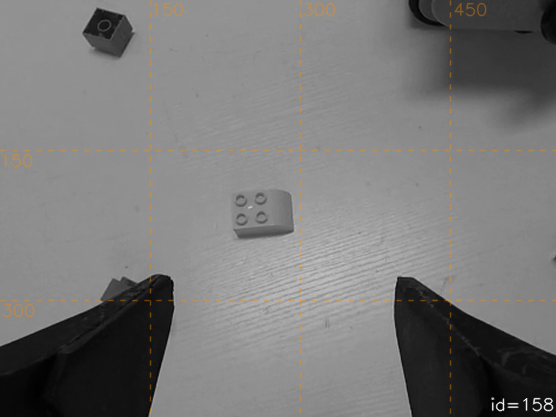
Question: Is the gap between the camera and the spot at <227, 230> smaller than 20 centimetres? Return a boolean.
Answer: false

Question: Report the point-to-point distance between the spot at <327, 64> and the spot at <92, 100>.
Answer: around 22.5 centimetres

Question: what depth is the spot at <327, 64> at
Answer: around 43.6 centimetres

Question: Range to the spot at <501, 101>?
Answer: around 40.4 centimetres

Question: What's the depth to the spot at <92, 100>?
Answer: around 45.1 centimetres

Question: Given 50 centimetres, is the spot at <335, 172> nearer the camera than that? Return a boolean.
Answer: true

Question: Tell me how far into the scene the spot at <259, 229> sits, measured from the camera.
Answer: around 37.5 centimetres

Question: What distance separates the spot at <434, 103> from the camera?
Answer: around 41.0 centimetres

